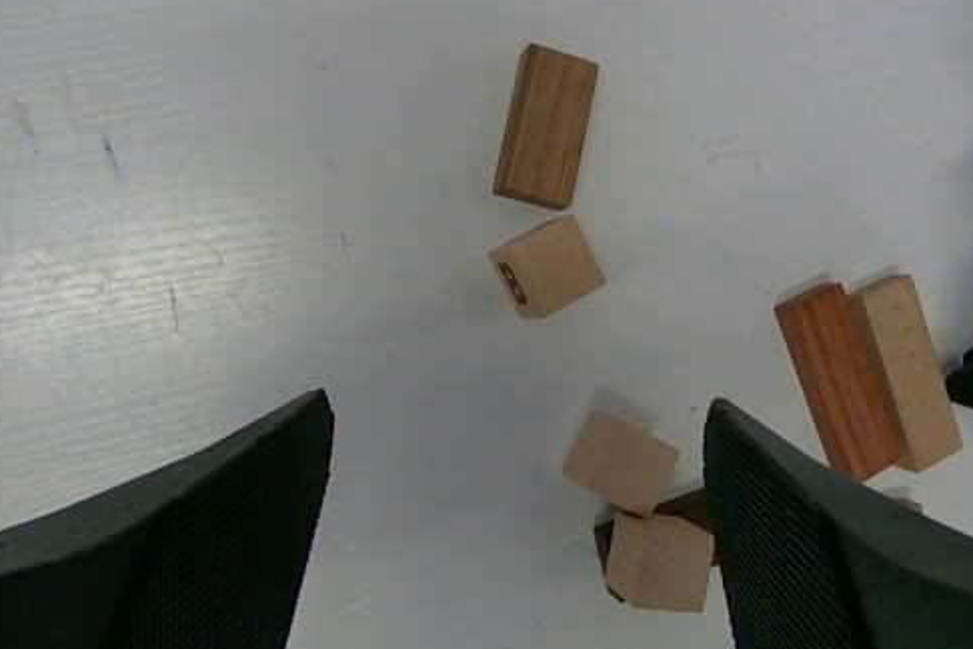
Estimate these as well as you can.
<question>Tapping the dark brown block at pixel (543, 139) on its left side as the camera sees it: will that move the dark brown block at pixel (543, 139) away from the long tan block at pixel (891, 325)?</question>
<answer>No.</answer>
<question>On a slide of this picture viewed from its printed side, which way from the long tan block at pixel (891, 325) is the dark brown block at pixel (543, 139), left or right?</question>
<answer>Left.</answer>
